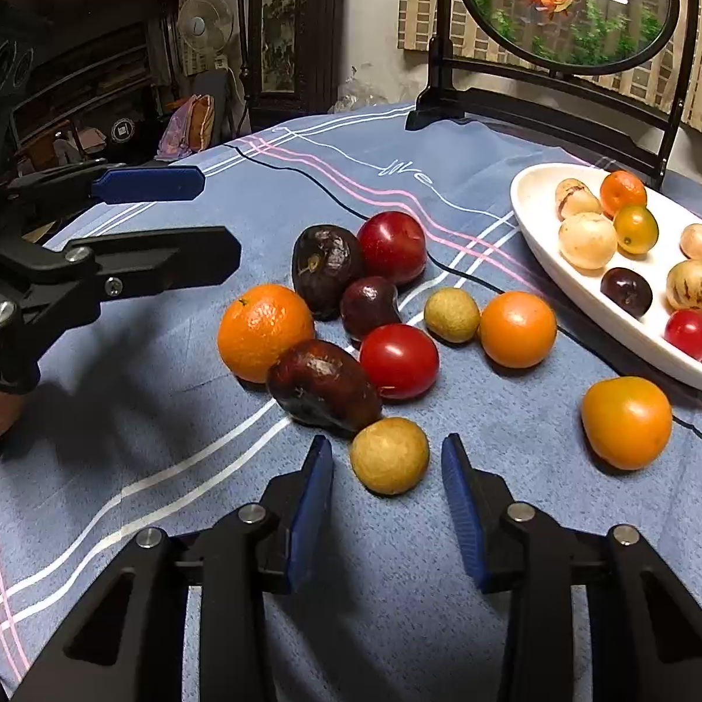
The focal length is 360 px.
From what you can see, is the small round yellow-brown fruit at (389, 455) too wide to fit between fingers opened to 50 mm? True or false?
=> False.
Tell me whether the white oval plate at (651, 334) is left or right of the dark brown wrinkled oblong fruit at (324, 385) in the image.
=> Right.
Which way along the image's horizontal axis does the white oval plate at (651, 334) need to go to meet the red tomato at (398, 361)? Reply with left or right.
=> Left.
Regarding the picture, is the large orange mandarin down or up from the small round yellow-brown fruit at (389, 455)?
=> Up.
The small round yellow-brown fruit at (389, 455) is fixed in place; which horizontal direction should the large orange mandarin be shifted to reach it?
=> Right.
